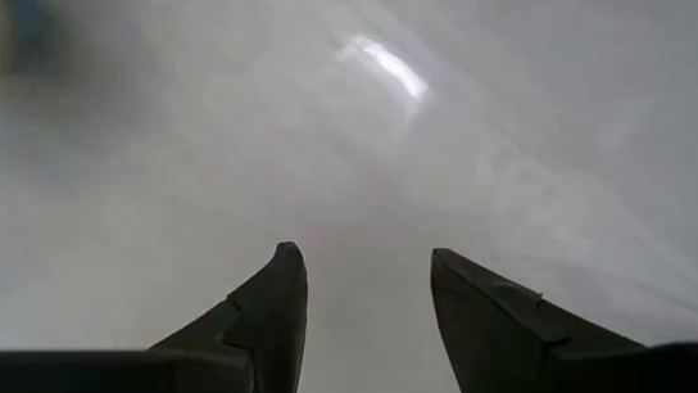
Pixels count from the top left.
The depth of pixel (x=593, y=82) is 0.186 m.
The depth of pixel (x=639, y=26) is 0.185 m.
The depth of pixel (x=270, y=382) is 0.069 m.
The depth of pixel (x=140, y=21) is 0.196 m.
